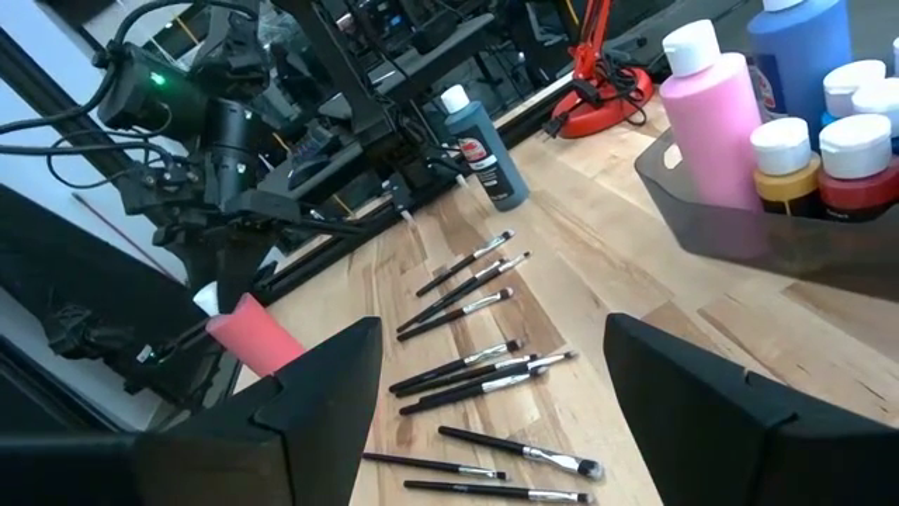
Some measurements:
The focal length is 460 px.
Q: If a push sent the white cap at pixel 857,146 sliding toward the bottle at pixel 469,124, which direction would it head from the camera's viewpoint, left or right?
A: left
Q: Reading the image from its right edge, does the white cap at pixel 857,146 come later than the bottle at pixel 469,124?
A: no
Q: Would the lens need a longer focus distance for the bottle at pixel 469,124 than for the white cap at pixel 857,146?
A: yes
